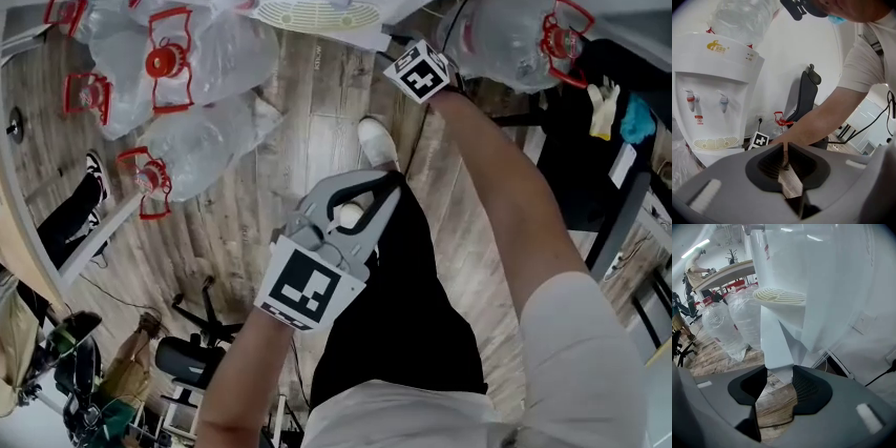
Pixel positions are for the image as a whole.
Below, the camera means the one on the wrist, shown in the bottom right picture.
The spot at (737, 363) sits 18.4 inches from the camera.
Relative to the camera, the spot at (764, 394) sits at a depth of 11.8 inches.
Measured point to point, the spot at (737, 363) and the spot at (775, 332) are 22.4 inches apart.
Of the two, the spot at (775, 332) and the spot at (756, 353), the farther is the spot at (756, 353).
